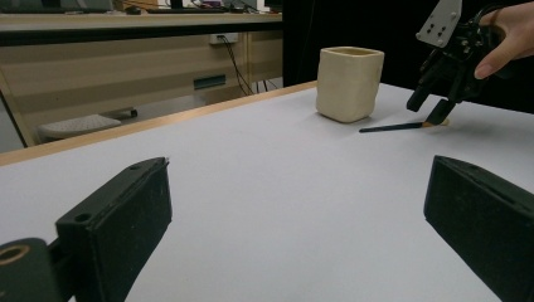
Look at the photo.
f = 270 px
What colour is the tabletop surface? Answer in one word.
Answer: White
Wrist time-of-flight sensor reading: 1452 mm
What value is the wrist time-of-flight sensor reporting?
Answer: 1452 mm
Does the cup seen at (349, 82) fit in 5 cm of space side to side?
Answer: no
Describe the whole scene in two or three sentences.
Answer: A cream-coloured cup stands on a pale table, with a thin dark brush-like tool lying beside it. At the upper right, a hand is next to a black gripper that reaches down to the tool, in front of a dark backdrop. Two dark gripper jaws show at the lower left and right, and a desk or shelf is in the background on the left.
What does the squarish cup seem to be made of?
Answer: It seems to be made of ceramic.
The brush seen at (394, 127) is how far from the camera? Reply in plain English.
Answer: 42.8 cm, roughly.
